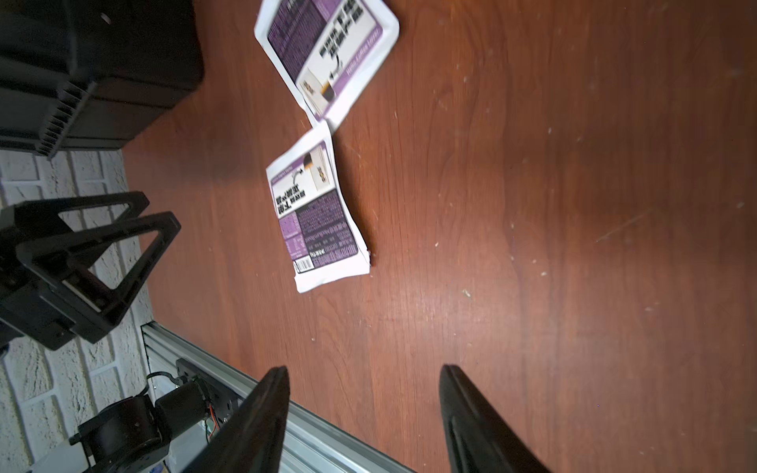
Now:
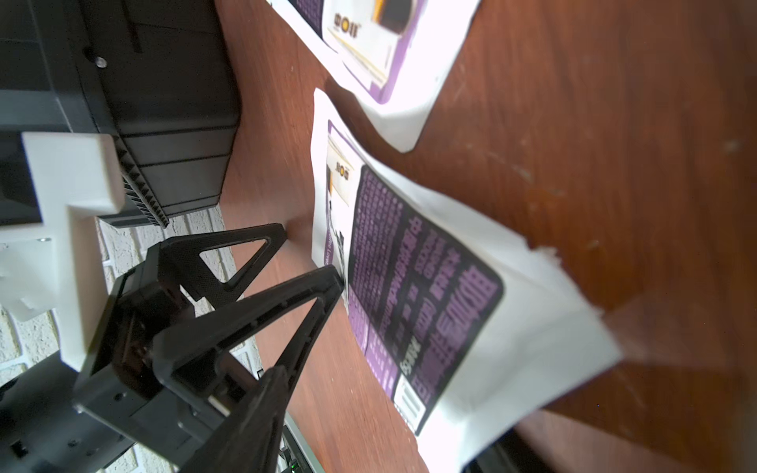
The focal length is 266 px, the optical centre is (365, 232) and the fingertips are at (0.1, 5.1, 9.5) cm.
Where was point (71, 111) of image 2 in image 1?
[82, 50]
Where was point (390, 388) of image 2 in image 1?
[296, 256]
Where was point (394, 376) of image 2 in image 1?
[303, 254]
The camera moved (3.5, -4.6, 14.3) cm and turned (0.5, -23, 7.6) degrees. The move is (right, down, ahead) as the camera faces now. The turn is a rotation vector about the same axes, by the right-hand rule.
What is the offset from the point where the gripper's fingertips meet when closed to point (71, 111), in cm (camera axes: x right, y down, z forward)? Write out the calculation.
Same point in image 1: (82, 50)
Lens distortion: small
Without the rotation = (82, 50) rotated by (-0.5, 23, -7.6) degrees = (234, 123)
Shift in x = 234 - 71 = 163 px
Pixels from centre = 234 - 365 = -131 px
Depth = (focal length * move right - pixels from centre * move ahead) / shift = (266 * 3.5 - (-131) * 14.3) / 163 = (931 - (-1873.3)) / 163 = 2804.3 / 163 = 17.2 cm
Right of the camera ≈ -19.2 cm
Down from the camera ≈ -7.3 cm
Offset = (right, down, depth) - fingertips = (-19.2, -7.3, 17.2) - (0.1, 5.1, 9.5) = (-19.3, -12.4, 7.7) cm
Between the fingers? no
